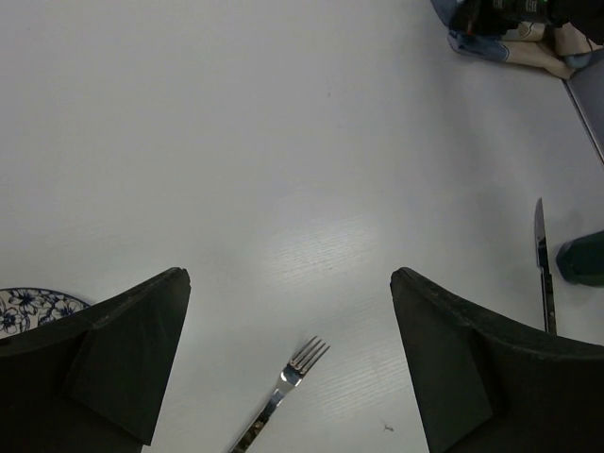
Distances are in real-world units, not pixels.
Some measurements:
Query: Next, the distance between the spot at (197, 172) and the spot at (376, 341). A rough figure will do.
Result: A straight line from the spot at (197, 172) to the spot at (376, 341) would be 295 mm long.
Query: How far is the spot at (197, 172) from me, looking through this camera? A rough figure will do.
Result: Measured from the camera, the spot at (197, 172) is 435 mm away.
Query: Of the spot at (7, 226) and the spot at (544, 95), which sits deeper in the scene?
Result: Between the spot at (7, 226) and the spot at (544, 95), the one lying at greater depth is the spot at (544, 95).
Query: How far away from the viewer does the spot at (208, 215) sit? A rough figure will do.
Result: The z-distance from the camera to the spot at (208, 215) is 425 mm.
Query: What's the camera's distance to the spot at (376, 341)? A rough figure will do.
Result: Looking through the camera, the spot at (376, 341) is about 449 mm away.
